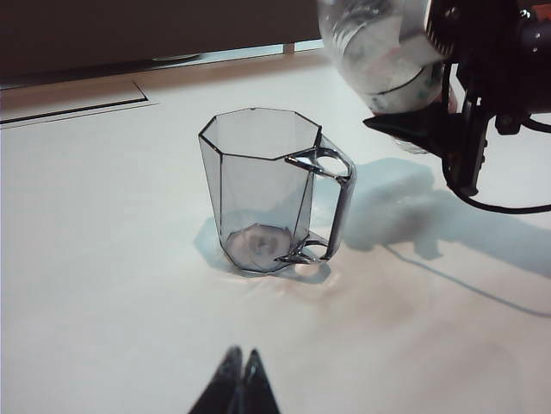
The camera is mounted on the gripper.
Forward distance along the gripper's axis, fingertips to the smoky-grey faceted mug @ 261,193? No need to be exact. 16 centimeters.
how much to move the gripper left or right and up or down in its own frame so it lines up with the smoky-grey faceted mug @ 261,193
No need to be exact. 1 centimeter to the left; 3 centimeters down.
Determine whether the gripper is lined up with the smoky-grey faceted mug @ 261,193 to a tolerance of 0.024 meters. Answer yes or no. No.
